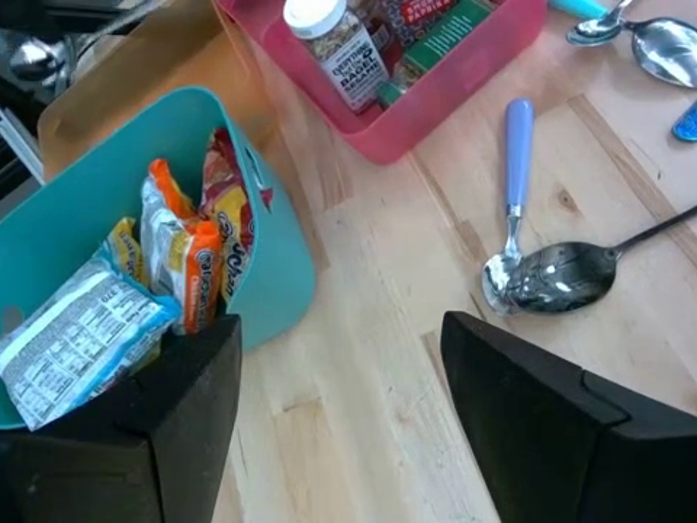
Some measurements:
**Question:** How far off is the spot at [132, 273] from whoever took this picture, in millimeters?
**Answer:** 378 millimeters

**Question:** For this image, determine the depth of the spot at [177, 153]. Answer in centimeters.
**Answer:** 37.2 centimeters

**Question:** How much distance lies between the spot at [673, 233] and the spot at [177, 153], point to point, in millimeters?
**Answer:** 348 millimeters

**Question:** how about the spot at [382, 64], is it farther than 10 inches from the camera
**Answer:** Yes

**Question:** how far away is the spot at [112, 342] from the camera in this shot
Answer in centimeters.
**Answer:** 33.5 centimeters

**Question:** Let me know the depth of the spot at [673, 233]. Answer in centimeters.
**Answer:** 30.2 centimeters

